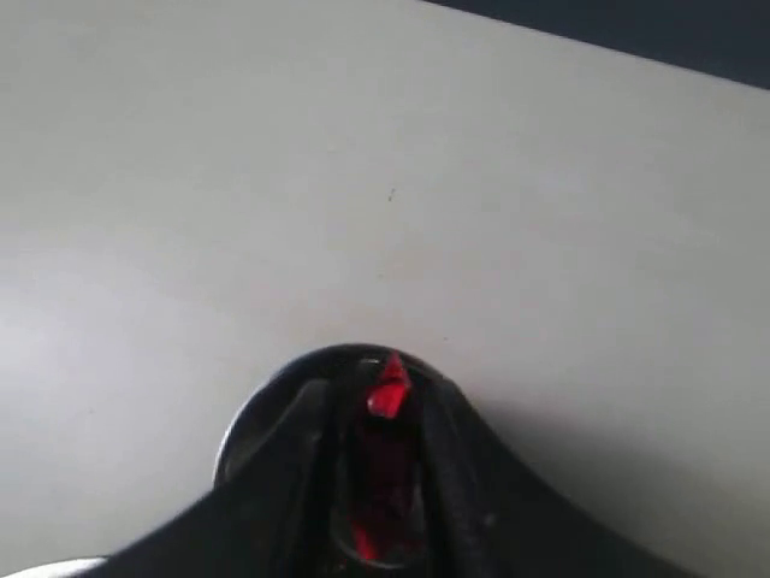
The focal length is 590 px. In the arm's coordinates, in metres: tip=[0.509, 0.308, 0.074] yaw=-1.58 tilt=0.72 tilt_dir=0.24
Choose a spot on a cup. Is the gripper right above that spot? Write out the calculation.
Cup: at (255, 414)
Going straight down, the gripper lands at: (380, 421)
Gap right in the picture ≈ -0.034 m
Gap up in the picture ≈ 0.003 m
Picture right, in the arm's axes = (cos(yaw), sin(yaw)) = (cos(-1.58), sin(-1.58)) = (-0.009, -1.000)
Picture up, in the arm's axes = (-sin(yaw), cos(yaw)) = (1.000, -0.009)
Move = gap right * picture right + gap up * picture up = -0.034 * (-0.009, -1.000) + 0.003 * (1.000, -0.009) = (0.003, 0.034) m
Target = tip + move = (0.509, 0.308) + (0.003, 0.034) = (0.512, 0.342) m
Length of the move = sqrt(0.003^2 + 0.034^2) = 0.034 m
Lined up (within 0.02 m)? 0.034 >= 0.02, so no
